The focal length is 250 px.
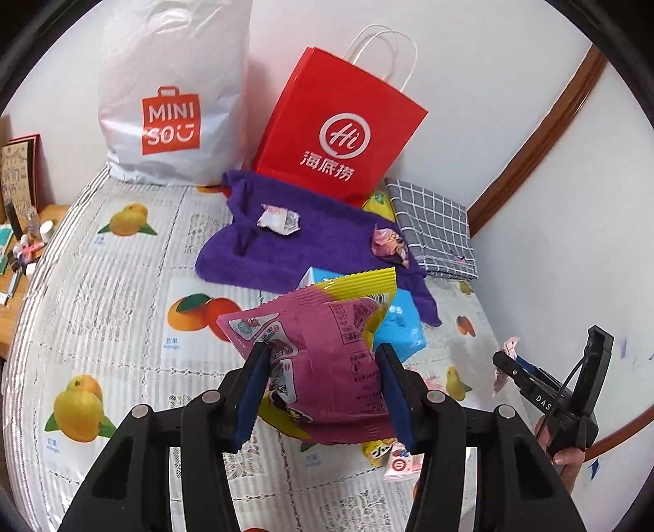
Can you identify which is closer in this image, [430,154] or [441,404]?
[441,404]

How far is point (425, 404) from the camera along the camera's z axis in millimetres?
69

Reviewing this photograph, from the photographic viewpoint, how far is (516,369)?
20.7 centimetres

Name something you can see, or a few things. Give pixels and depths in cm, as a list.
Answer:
- fruit-print tablecloth (122, 294): 20.0 cm
- red Haidilao paper bag (339, 126): 33.9 cm
- purple towel (319, 246): 39.2 cm

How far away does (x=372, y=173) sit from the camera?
424 mm

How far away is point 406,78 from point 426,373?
54.9 cm

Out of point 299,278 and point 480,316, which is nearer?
point 299,278

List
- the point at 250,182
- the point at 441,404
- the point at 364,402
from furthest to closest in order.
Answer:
the point at 250,182 → the point at 364,402 → the point at 441,404

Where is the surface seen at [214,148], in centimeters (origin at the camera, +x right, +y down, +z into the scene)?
(-15.4, -19.4, 29.7)

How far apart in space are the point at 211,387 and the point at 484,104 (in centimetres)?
76.6

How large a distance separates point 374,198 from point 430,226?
175 millimetres

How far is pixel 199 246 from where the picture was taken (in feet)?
0.929

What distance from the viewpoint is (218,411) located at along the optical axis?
6.7 cm

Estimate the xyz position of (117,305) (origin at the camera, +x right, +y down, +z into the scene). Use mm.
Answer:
(-208, 21, 191)

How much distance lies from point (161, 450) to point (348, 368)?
0.265ft

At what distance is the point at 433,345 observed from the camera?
0.382 meters

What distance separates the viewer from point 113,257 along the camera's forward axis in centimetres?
21.3

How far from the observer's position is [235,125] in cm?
29.0
